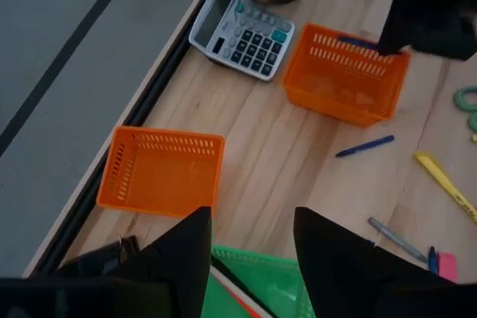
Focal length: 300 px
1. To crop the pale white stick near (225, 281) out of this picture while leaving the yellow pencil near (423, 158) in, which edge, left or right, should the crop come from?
left
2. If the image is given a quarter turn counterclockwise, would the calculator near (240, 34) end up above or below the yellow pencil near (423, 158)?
below
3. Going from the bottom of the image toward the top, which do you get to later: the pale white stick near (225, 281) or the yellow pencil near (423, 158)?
the yellow pencil
